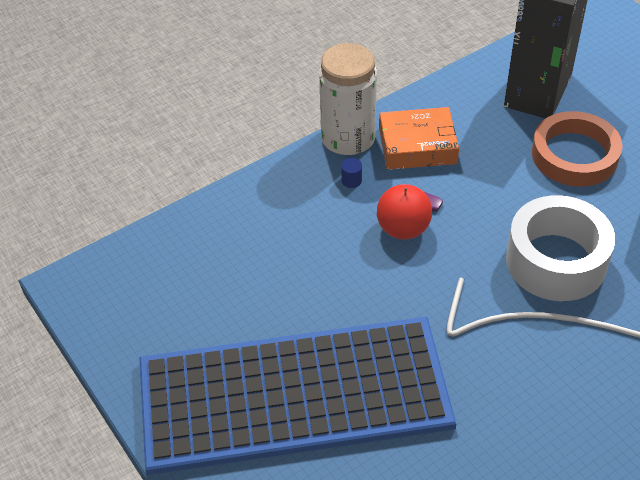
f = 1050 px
Length of the straight line joining the box located at (418, 138) and the keyboard located at (292, 395) (centimeters)? Round it.
=> roughly 37 centimeters
Length of the straight line joining the surface at (195, 178) and the surface at (445, 407) (centimeters)? Round it.
=> roughly 140 centimeters
Length of the straight line joining the surface at (143, 424) and the surface at (363, 296) (centimeters)? Round it.
=> roughly 27 centimeters
